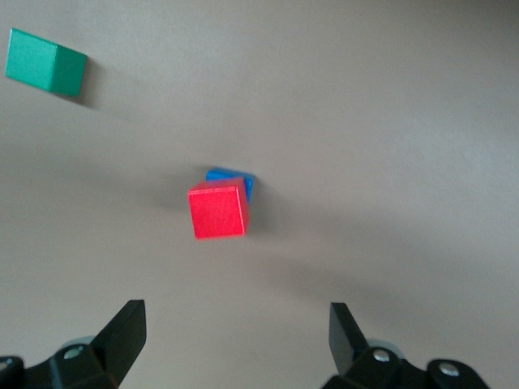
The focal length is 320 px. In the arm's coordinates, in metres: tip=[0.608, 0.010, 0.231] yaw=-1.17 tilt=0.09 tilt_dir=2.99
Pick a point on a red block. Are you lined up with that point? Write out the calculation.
Red block: at (219, 206)
Where the gripper would land: (259, 208)
Gap right in the picture ≈ -0.034 m
Gap up in the picture ≈ 0.024 m
Picture right, in the arm's axes = (cos(yaw), sin(yaw)) = (cos(-1.17), sin(-1.17)) = (0.390, -0.921)
Picture up, in the arm's axes = (-sin(yaw), cos(yaw)) = (0.921, 0.390)
Move = gap right · picture right + gap up · picture up = -0.034 · (0.390, -0.921) + 0.024 · (0.921, 0.390) = (0.009, 0.041) m
Goal = tip + move = (0.608, 0.010) + (0.009, 0.041) = (0.617, 0.051) m
Distance to move = √(0.009² + 0.041²) = 0.042 m
Lined up (within 0.02 m)? 0.042 ≥ 0.02, so no
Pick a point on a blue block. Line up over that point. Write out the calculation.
Blue block: at (219, 173)
Where the gripper would land: (259, 208)
Gap right in the picture ≈ -0.042 m
Gap up in the picture ≈ 0.048 m
Picture right, in the arm's axes = (cos(yaw), sin(yaw)) = (cos(-1.17), sin(-1.17)) = (0.390, -0.921)
Picture up, in the arm's axes = (-sin(yaw), cos(yaw)) = (0.921, 0.390)
Move = gap right · picture right + gap up · picture up = -0.042 · (0.390, -0.921) + 0.048 · (0.921, 0.390) = (0.028, 0.057) m
Goal = tip + move = (0.608, 0.010) + (0.028, 0.057) = (0.636, 0.067) m
Distance to move = √(0.028² + 0.057²) = 0.064 m
Lined up before the move (within 0.02 m)? 0.064 ≥ 0.02, so no
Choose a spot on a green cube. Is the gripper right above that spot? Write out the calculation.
Green cube: at (38, 62)
Where the gripper would land: (259, 208)
Gap right in the picture ≈ -0.223 m
Gap up in the picture ≈ 0.166 m
Picture right, in the arm's axes = (cos(yaw), sin(yaw)) = (cos(-1.17), sin(-1.17)) = (0.390, -0.921)
Picture up, in the arm's axes = (-sin(yaw), cos(yaw)) = (0.921, 0.390)
Move = gap right · picture right + gap up · picture up = -0.223 · (0.390, -0.921) + 0.166 · (0.921, 0.390) = (0.066, 0.270) m
Goal = tip + move = (0.608, 0.010) + (0.066, 0.270) = (0.674, 0.280) m
Distance to move = √(0.066² + 0.270²) = 0.278 m
Lined up (within 0.02 m)? 0.278 ≥ 0.02, so no
